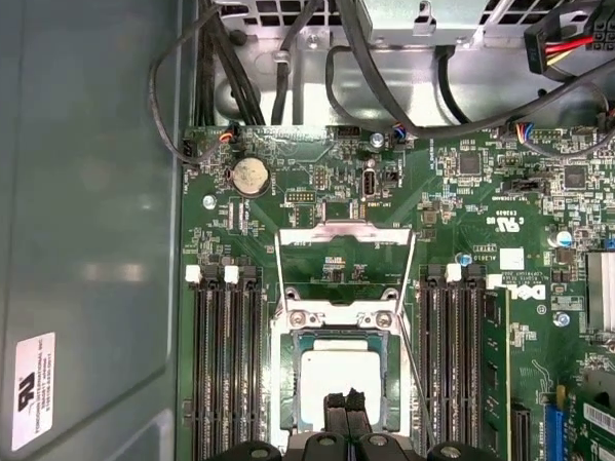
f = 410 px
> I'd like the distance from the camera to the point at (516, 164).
22.5 cm
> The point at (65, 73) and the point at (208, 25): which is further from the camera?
the point at (208, 25)
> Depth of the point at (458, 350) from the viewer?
21.6 cm
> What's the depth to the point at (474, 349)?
21.5 cm
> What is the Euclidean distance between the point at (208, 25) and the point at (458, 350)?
23.2 cm
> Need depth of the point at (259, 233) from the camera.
22.9 cm
